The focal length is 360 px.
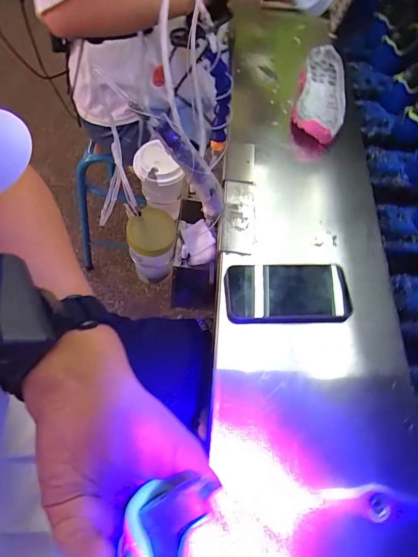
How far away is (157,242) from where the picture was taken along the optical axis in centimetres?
53.3

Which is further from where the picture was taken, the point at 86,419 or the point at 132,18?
the point at 132,18

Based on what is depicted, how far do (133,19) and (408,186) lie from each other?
0.55 metres

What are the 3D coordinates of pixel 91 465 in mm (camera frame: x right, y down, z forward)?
(-68, 108, 208)

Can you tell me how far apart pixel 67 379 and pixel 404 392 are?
1.448 ft

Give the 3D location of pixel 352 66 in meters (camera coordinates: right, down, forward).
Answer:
(0.344, -0.509, 0.866)

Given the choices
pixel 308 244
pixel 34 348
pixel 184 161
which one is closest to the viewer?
pixel 34 348

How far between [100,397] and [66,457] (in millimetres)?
36

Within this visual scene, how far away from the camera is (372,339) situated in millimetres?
510

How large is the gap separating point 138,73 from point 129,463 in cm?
77.6

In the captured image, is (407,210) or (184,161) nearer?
(184,161)

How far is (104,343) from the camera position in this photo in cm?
23.5

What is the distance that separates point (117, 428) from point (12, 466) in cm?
17.9

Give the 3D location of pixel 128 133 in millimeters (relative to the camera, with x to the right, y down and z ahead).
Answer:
(-175, -315, 783)

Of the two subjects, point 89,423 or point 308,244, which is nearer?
point 89,423

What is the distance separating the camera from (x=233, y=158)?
2.021 ft

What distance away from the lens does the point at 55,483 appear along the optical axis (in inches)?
7.98

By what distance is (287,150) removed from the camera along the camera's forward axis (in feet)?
2.16

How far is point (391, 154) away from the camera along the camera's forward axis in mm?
725

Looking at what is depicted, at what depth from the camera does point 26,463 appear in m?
0.33

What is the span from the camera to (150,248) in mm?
535

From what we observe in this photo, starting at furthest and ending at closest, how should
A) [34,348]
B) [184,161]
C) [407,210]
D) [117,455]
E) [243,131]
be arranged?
[243,131] > [407,210] > [184,161] > [117,455] > [34,348]

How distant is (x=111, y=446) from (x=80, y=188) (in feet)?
3.55
